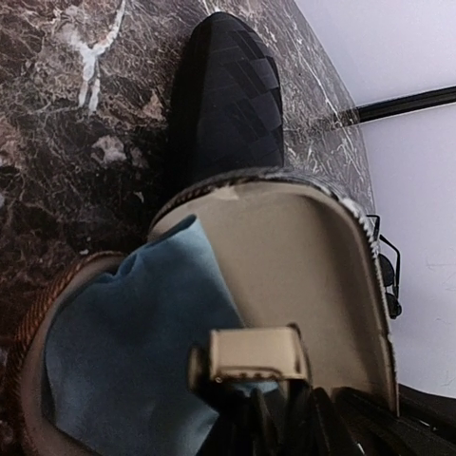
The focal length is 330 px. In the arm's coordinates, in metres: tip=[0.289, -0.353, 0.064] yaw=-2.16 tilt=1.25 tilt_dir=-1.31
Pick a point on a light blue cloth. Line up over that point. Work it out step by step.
Light blue cloth: at (120, 341)
Where the gripper would land: (161, 388)
Error right in the picture ≈ -0.041 m
Error up in the picture ≈ 0.017 m
Picture right, in the arm's axes = (cos(yaw), sin(yaw)) = (cos(-2.16), sin(-2.16)) = (-0.556, -0.831)
Picture up, in the arm's axes = (-sin(yaw), cos(yaw)) = (0.831, -0.556)
Move = error right × picture right + error up × picture up = -0.041 × (-0.556, -0.831) + 0.017 × (0.831, -0.556) = (0.037, 0.025) m
Target = tip + move = (0.289, -0.353) + (0.037, 0.025) = (0.326, -0.328) m
Length of the move = √(0.037² + 0.025²) = 0.045 m
Lined up before moving (within 0.02 m)? 0.045 ≥ 0.02, so no
